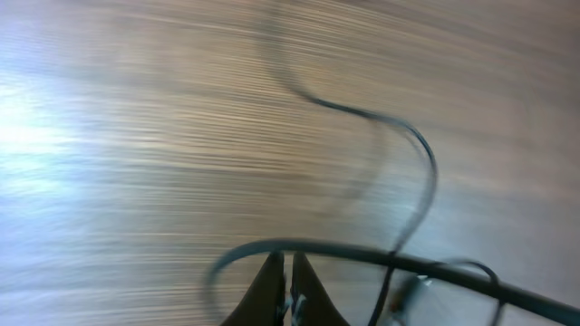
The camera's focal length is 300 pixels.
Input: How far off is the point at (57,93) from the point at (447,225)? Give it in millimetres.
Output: 313mm
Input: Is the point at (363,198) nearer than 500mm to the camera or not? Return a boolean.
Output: true
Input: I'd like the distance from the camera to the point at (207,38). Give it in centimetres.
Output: 21.9cm
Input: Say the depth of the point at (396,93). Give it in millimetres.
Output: 259mm
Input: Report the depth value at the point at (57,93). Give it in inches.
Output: 7.4in
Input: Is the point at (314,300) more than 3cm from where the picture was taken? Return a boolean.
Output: true
